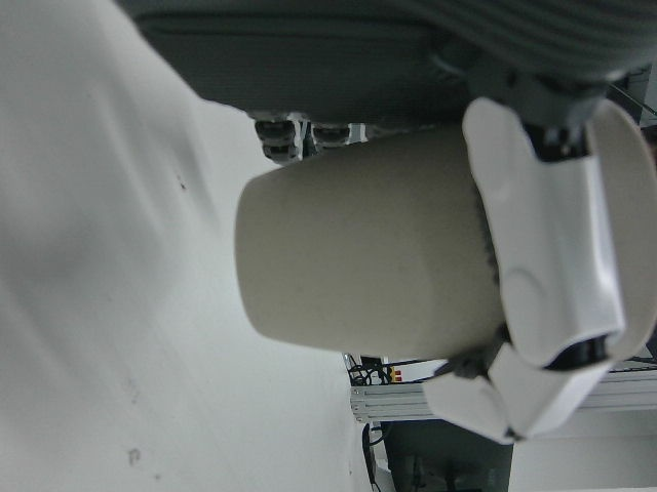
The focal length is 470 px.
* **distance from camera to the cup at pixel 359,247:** 11 cm
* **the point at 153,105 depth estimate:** 24 cm
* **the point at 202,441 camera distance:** 26 cm
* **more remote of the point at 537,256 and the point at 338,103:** the point at 338,103
